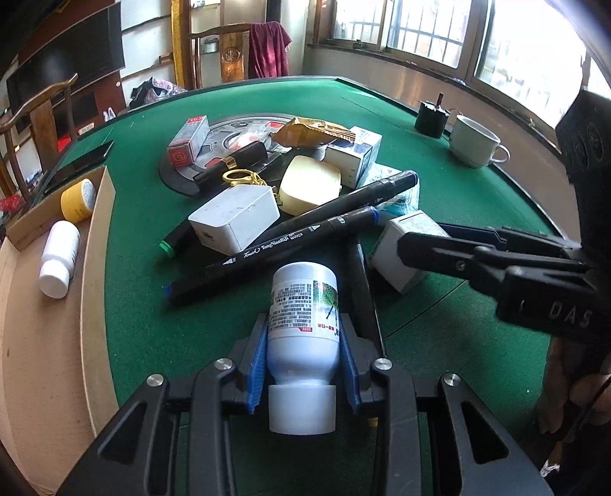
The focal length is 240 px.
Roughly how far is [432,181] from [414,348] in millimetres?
206

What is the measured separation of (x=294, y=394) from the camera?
0.08 metres

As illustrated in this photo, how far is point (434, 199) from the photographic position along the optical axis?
21.7cm

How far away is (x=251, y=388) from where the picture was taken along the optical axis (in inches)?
2.73

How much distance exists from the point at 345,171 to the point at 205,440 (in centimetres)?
21.1

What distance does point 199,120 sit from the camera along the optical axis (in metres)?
0.24

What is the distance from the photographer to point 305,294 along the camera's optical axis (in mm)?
103

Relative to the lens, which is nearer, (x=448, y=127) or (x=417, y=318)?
(x=417, y=318)

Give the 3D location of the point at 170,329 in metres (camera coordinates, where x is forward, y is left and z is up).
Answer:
(0.122, 0.081, -0.043)

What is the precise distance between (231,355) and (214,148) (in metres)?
0.25

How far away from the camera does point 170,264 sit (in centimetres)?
15.0

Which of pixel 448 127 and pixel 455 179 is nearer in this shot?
pixel 455 179

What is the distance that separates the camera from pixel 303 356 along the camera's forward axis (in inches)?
3.44

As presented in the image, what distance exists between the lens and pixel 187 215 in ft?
0.59

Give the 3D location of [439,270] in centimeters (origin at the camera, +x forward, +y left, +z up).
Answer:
(10.0, -6.6, -0.6)

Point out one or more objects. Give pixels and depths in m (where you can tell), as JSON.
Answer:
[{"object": "green table", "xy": [477, 198], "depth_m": 0.233}, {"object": "cardboard tray", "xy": [99, 244]}, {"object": "cream case", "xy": [309, 183], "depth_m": 0.178}, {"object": "white mug", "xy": [474, 140], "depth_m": 0.254}, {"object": "black cup", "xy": [431, 116], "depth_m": 0.316}, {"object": "white labelled bottle", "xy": [301, 327], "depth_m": 0.094}]

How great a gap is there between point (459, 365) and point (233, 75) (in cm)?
135.7

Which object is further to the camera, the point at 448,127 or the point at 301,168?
the point at 448,127
